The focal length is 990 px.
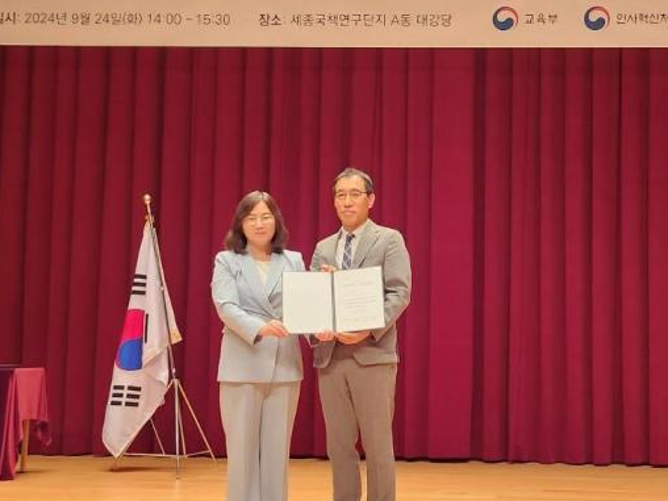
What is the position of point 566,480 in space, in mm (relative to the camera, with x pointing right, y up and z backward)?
(1287, -1276, -5483)

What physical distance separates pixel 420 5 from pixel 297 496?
2.97 meters

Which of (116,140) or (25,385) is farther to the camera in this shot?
(116,140)

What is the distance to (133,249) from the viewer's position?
21.4 ft

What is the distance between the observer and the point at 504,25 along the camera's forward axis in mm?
5884

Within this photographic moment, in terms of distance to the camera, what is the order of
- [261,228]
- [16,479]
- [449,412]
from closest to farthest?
1. [261,228]
2. [16,479]
3. [449,412]

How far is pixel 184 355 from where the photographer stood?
255 inches

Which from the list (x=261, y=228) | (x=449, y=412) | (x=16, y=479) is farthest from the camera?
(x=449, y=412)

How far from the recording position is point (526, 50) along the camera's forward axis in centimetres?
646

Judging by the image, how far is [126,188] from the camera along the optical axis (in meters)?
6.57

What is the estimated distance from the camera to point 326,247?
3.58 m

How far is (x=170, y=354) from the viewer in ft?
19.3

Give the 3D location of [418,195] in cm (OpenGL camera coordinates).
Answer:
(55, 36, -643)

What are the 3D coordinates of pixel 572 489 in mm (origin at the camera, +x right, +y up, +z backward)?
(1240, -1243, -5135)

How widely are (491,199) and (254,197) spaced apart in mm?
3146

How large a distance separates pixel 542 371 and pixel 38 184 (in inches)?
138

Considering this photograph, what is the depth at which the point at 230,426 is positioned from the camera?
343 cm

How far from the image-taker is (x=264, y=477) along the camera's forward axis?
3442 millimetres

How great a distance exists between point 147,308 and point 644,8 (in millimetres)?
3424

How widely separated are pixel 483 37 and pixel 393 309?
299 centimetres

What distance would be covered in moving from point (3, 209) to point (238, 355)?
12.2 feet

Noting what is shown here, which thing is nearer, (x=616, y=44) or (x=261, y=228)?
(x=261, y=228)

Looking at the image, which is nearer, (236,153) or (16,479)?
(16,479)
